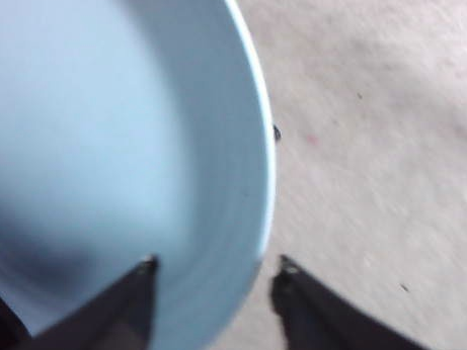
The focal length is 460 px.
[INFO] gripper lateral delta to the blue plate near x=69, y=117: left: 2 in
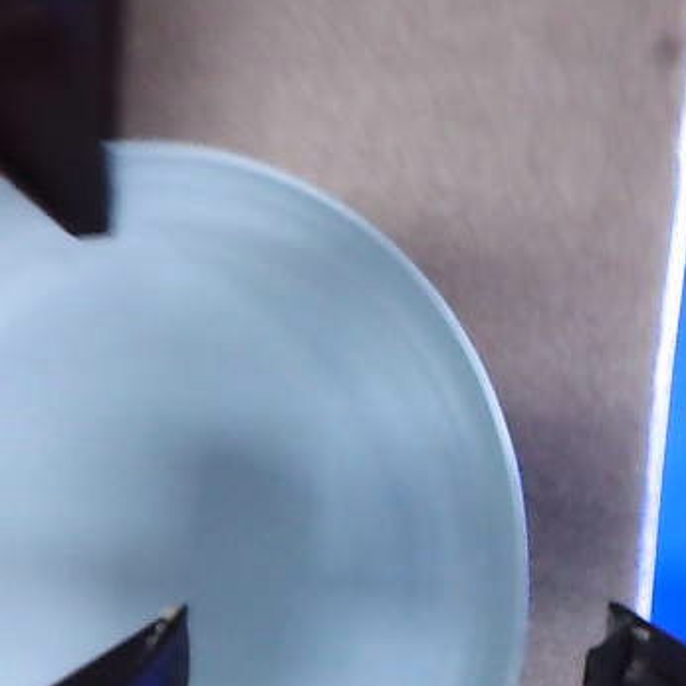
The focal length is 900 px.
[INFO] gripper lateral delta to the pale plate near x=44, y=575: left: 4 in
